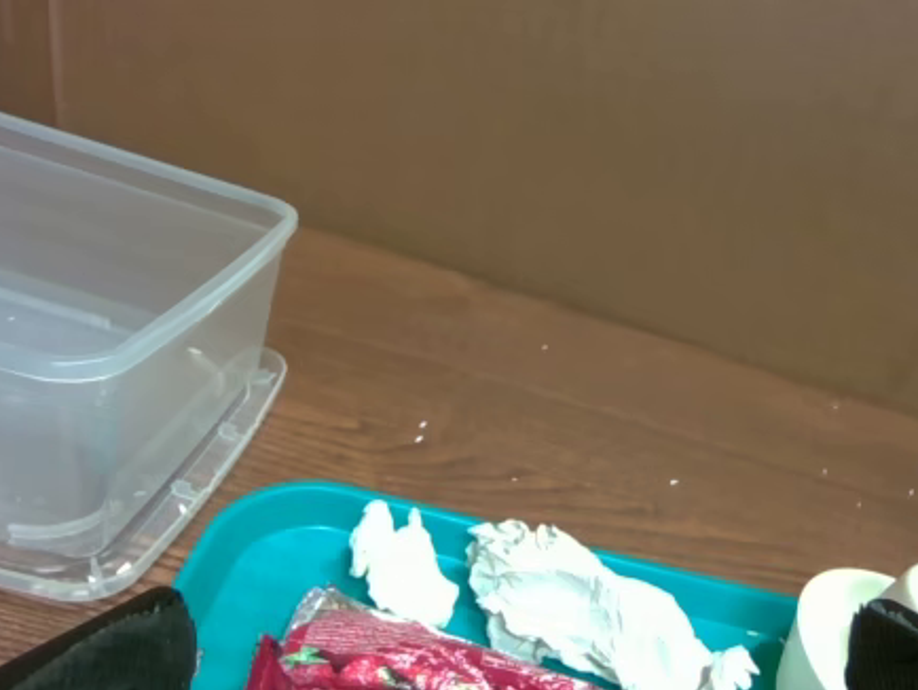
- hand-cam up/down offset from the gripper's centerline to the red wrapper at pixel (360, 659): down: 4.4 inches
- the red wrapper left or right of hand: left
- fingertips → the white tissue at pixel (576, 614): 8.1 inches
